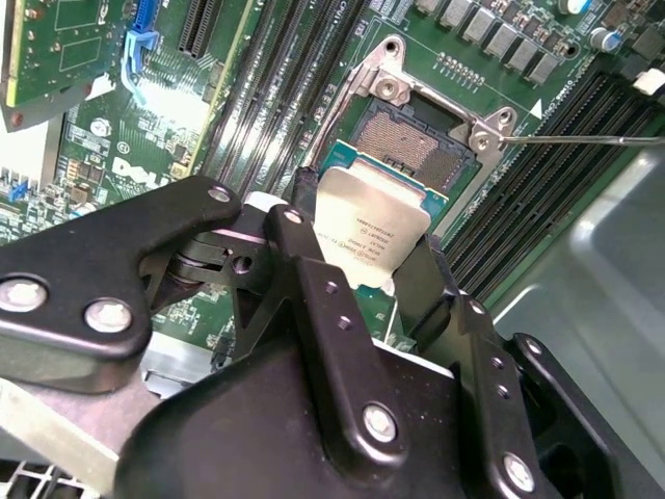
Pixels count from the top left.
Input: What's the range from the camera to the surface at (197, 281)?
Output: Around 10.8 cm
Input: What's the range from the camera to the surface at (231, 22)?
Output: Around 15.1 cm
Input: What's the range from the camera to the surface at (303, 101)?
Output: Around 16.5 cm
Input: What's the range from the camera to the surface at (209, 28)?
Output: Around 14.9 cm
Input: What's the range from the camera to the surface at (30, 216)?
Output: Around 19.5 cm
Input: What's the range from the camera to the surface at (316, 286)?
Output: Around 8.4 cm
